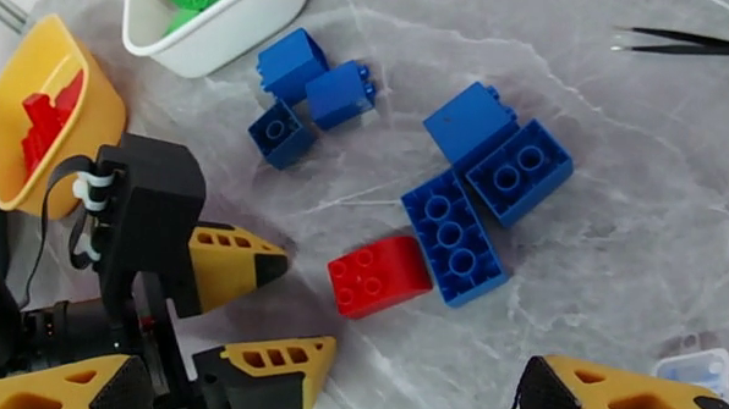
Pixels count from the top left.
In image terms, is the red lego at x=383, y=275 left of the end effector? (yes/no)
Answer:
No.
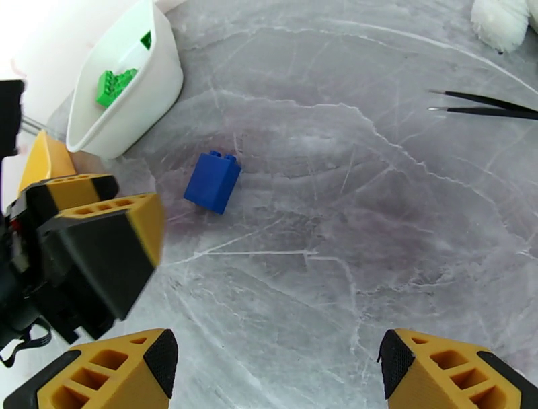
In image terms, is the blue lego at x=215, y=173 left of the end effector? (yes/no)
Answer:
Yes.
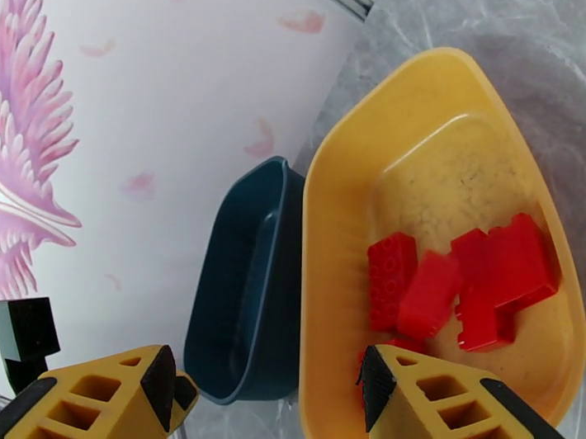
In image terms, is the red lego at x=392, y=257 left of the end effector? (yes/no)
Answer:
No.
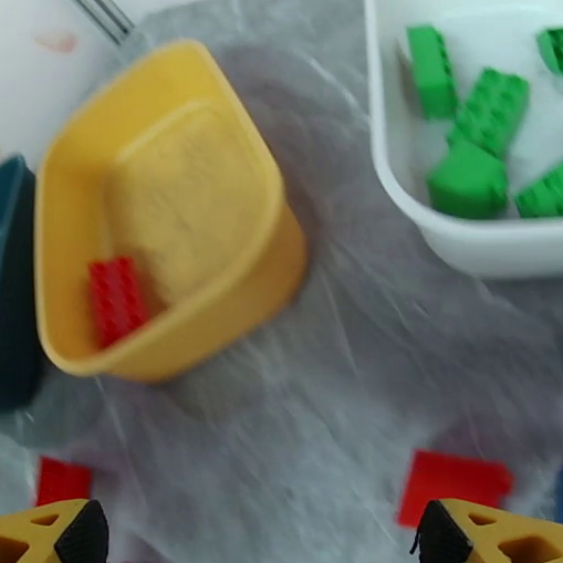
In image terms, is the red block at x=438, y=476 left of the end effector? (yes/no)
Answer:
No.
